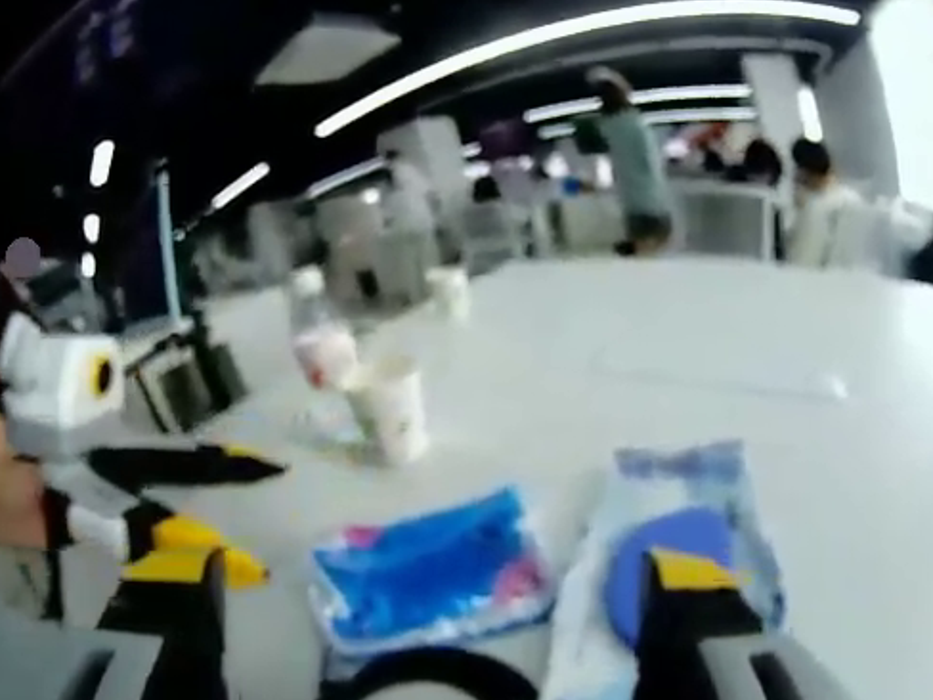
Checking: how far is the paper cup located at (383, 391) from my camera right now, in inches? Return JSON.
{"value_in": 12.6}
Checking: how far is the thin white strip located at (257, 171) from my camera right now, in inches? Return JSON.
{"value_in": 175.2}
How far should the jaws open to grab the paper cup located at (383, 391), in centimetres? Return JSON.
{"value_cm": 5.6}
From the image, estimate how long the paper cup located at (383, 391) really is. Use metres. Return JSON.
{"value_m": 0.099}
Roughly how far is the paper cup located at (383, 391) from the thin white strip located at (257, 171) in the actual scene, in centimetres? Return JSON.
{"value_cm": 534.3}
